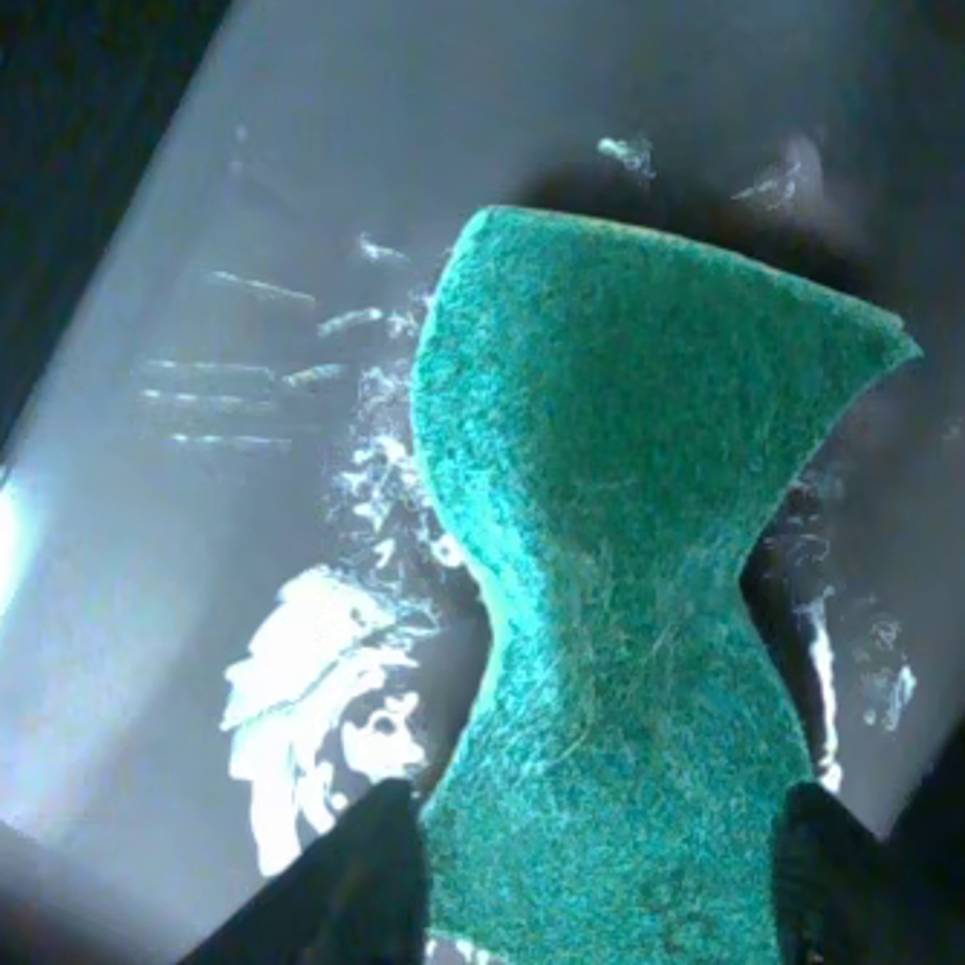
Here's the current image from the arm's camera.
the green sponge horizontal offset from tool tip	0.6 centimetres to the right
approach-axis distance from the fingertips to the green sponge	5.2 centimetres
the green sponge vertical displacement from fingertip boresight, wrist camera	3.1 centimetres up
